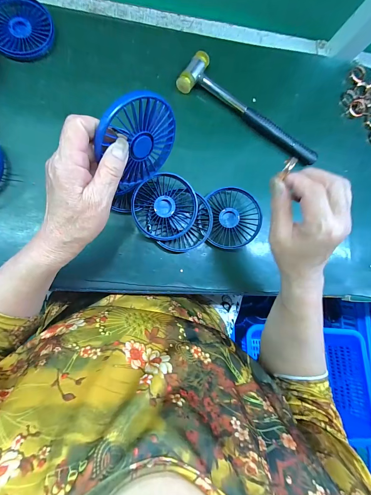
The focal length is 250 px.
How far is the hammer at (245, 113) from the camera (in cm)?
37.9
